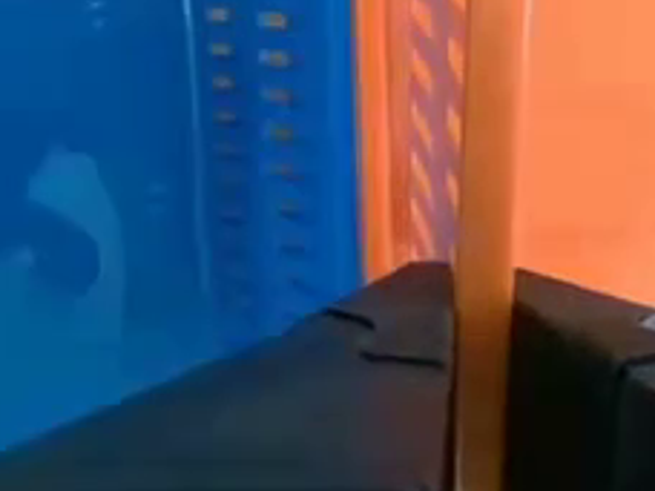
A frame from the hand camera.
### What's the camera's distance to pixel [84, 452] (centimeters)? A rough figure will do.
5

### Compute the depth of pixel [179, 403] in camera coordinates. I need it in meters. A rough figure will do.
0.06

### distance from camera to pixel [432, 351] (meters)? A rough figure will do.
0.07

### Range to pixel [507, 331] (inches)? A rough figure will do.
3

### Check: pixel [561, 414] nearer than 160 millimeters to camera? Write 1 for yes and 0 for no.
1

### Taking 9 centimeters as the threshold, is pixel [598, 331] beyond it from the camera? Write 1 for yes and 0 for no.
0

